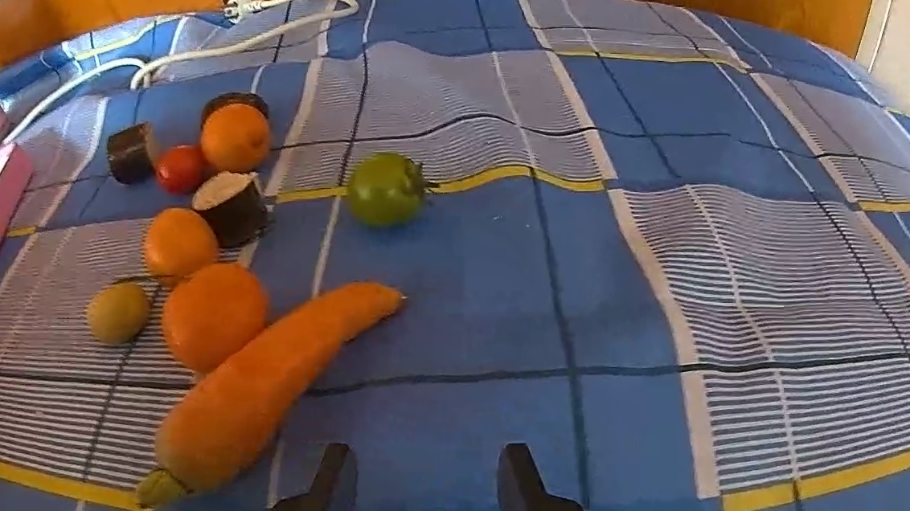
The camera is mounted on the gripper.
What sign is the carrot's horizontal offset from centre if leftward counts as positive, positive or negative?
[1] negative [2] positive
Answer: 2
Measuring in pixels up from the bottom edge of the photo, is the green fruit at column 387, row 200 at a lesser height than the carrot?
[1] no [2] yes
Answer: 1
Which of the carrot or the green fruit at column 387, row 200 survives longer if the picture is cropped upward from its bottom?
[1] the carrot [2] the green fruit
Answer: 2
